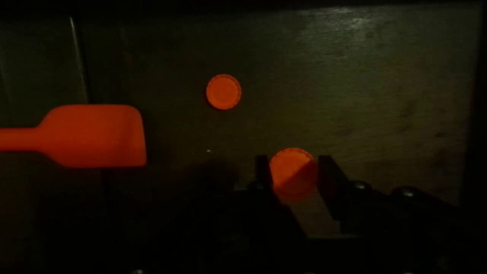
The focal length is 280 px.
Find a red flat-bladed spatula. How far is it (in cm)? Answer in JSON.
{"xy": [95, 137], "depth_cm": 25.5}
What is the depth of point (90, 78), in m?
0.248
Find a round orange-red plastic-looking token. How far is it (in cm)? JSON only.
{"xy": [292, 173], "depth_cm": 18.2}
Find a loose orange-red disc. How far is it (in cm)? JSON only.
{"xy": [223, 91], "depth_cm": 25.6}
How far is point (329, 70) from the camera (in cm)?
26.2
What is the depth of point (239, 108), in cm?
26.4
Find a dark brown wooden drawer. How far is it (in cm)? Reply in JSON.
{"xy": [342, 76], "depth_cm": 26.4}
